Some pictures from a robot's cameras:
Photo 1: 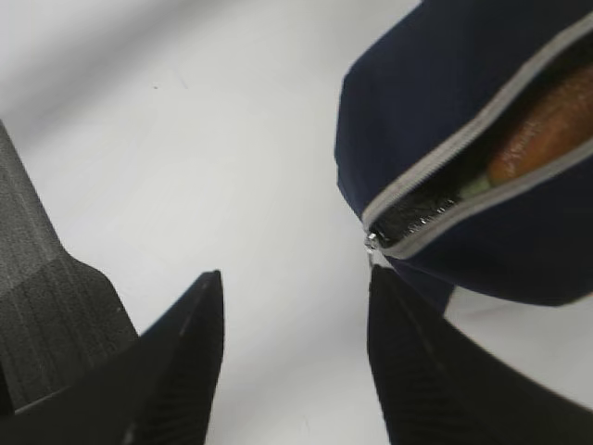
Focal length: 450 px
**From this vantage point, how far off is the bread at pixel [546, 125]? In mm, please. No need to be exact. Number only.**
265

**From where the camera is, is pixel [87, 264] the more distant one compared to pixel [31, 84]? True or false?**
false

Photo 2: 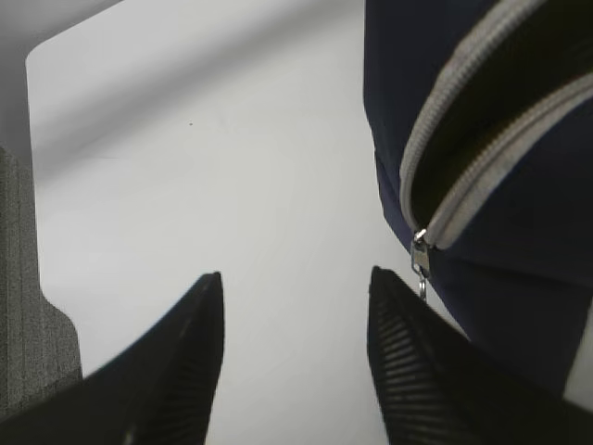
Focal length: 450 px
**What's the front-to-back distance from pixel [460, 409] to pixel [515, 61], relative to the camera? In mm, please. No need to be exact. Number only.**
49

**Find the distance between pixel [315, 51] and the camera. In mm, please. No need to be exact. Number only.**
434

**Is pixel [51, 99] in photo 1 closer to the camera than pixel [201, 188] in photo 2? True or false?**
false

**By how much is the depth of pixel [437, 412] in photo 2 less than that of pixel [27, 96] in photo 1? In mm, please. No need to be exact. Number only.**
430

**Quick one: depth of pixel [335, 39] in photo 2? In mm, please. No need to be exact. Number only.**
437

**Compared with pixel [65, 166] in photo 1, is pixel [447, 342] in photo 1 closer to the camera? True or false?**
true

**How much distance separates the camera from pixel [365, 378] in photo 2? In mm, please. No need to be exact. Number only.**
245

